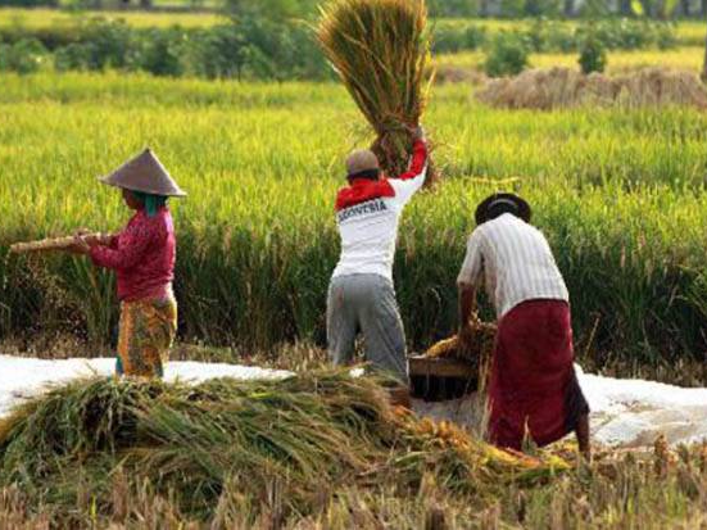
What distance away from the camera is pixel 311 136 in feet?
92.7

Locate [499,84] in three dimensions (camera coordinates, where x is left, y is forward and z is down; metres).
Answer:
(-1.64, 40.66, -2.03)

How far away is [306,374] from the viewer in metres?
11.0

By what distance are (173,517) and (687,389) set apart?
5.75m

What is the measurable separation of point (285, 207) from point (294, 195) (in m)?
1.13

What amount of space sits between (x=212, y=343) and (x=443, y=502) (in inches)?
301

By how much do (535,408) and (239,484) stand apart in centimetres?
285

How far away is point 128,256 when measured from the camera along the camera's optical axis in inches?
511

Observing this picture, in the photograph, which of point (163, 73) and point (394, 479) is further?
point (163, 73)

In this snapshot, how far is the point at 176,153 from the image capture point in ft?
84.9

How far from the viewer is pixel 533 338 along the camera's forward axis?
12447 millimetres

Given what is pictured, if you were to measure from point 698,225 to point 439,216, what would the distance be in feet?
4.24

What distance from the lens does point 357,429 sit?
35.0ft

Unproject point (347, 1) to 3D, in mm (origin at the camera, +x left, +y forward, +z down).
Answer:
(27, 15336, -1115)

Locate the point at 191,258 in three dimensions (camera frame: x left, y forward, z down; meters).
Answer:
(0.77, 17.31, -0.03)

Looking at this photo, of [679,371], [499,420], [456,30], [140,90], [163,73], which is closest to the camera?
[499,420]

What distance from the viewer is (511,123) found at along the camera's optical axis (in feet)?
101

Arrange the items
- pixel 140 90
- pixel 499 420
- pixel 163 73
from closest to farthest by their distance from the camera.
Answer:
1. pixel 499 420
2. pixel 140 90
3. pixel 163 73

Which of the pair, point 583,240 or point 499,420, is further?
point 583,240

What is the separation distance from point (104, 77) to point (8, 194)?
24394 millimetres

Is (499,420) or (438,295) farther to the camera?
(438,295)

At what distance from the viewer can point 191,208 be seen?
18.4 metres

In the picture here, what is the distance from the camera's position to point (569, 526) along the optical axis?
8830 millimetres
